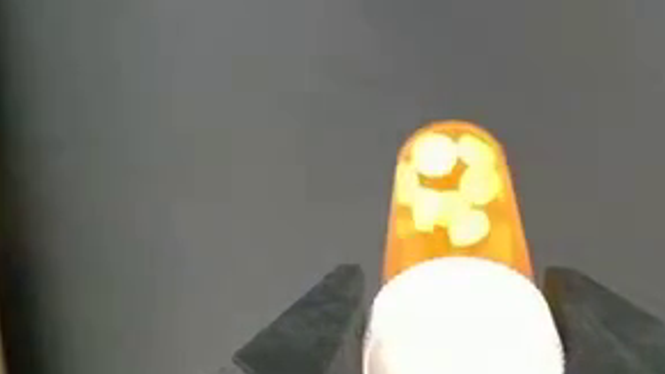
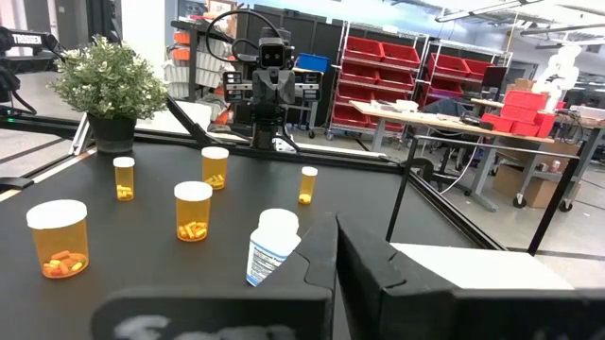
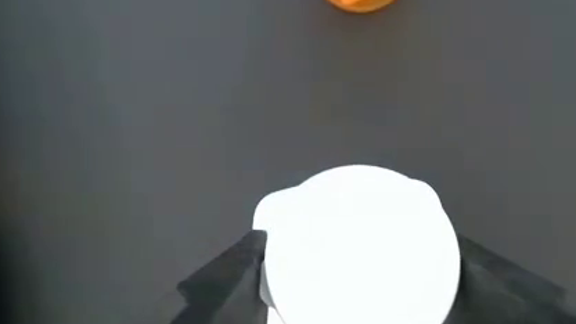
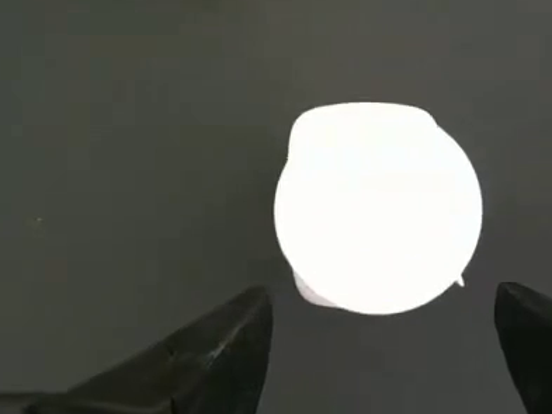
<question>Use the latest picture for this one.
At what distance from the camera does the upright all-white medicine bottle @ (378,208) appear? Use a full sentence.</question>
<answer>The z-distance from the camera to the upright all-white medicine bottle @ (378,208) is 8.5 cm.</answer>
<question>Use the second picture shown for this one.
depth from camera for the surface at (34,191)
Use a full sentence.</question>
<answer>The depth of the surface at (34,191) is 44.5 cm.</answer>
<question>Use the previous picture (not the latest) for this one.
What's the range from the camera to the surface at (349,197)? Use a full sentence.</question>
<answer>The surface at (349,197) sits 9.1 cm from the camera.</answer>
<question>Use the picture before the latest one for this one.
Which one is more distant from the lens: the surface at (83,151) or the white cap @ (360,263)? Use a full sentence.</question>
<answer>When the surface at (83,151) and the white cap @ (360,263) are compared by camera distance, the farther is the surface at (83,151).</answer>
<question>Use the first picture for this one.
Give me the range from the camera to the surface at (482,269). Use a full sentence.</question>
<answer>From where the picture was taken, the surface at (482,269) is about 8.9 cm away.</answer>
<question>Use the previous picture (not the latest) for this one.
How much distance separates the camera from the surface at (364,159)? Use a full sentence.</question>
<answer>The surface at (364,159) lies at roughly 17.3 cm from the camera.</answer>
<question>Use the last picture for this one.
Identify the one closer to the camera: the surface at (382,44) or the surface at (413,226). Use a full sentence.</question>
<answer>From the camera's viewpoint, the closer of the surface at (382,44) and the surface at (413,226) is the surface at (413,226).</answer>
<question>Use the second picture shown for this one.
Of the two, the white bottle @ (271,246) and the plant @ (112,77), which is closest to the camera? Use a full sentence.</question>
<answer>Comparing the white bottle @ (271,246) and the plant @ (112,77), the smaller distance from the camera belongs to the white bottle.</answer>
